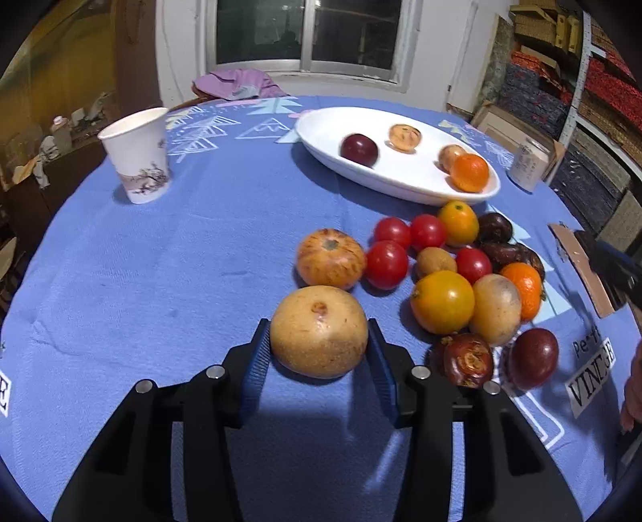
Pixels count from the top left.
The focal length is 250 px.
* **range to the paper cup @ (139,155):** 16.0 cm
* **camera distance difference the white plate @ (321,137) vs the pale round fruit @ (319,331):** 18.3 cm
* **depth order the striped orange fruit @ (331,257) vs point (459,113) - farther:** Point (459,113)
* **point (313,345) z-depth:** 9.3 cm
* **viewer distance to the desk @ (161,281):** 14.1 cm
